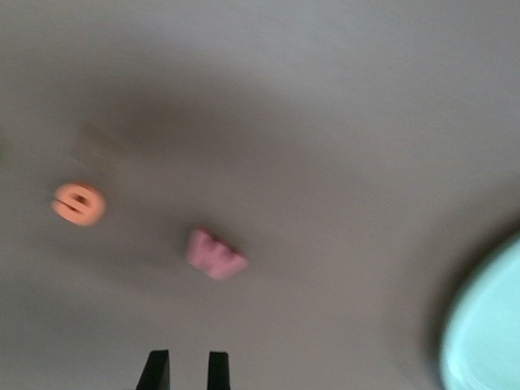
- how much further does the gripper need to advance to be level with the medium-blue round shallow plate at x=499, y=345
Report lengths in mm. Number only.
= 121
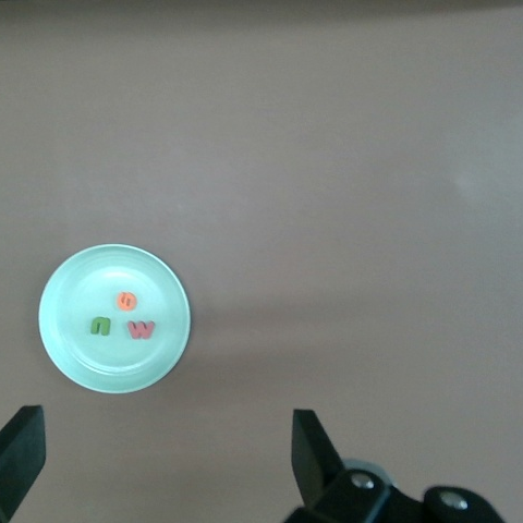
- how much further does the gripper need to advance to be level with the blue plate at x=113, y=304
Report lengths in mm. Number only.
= 411
